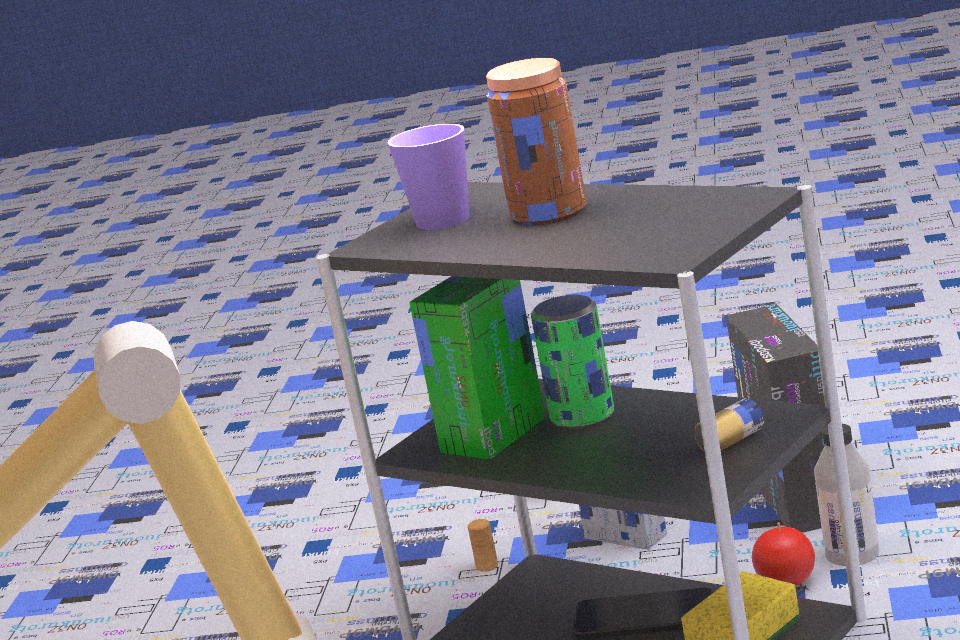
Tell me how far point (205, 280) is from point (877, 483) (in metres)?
1.605

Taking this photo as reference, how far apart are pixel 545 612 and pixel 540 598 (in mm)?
33

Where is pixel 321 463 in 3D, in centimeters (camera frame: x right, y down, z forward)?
(-21.4, 19.4, 246.4)

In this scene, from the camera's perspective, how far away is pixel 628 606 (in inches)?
74.99

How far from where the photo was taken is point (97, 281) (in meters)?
3.488

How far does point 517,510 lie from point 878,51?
2.324 metres

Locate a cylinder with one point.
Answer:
(482, 545)

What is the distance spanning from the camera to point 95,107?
4.657 m

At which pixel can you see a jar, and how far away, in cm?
[535, 141], 169.2 cm

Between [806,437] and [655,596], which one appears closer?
[806,437]

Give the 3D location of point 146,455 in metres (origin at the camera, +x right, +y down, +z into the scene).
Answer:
(-0.304, 0.124, 1.661)

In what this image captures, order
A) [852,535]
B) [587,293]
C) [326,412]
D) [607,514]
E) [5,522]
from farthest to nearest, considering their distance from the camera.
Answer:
[587,293], [326,412], [607,514], [852,535], [5,522]

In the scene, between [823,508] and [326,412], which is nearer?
[823,508]

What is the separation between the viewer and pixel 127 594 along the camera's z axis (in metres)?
2.198

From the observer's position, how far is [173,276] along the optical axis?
11.238ft

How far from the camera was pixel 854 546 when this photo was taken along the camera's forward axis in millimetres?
1805

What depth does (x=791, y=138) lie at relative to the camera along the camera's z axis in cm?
353.0

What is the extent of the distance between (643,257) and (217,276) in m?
1.898

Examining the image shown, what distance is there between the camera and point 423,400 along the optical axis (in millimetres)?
2609
